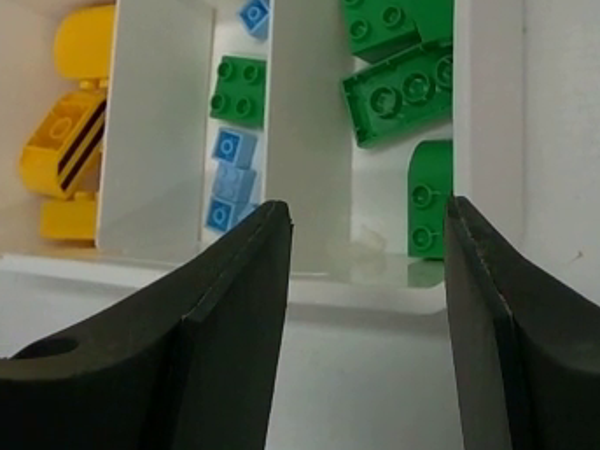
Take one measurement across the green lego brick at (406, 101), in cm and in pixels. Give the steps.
Physical span ≈ 3.2 cm
Edges: (391, 59), (416, 128)
Apparent span = sqrt((416 - 391)^2 + (128 - 59)^2) = 73 px
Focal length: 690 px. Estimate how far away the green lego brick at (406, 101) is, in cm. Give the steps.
Depth = focal length * physical span / apparent span = 690 * 3.2 / 73 = 30.2 cm
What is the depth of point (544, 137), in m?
0.270
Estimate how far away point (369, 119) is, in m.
0.293
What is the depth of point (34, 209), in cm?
36.4
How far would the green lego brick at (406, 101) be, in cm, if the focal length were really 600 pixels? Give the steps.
Depth = focal length * physical span / apparent span = 600 * 3.2 / 73 = 26.3 cm
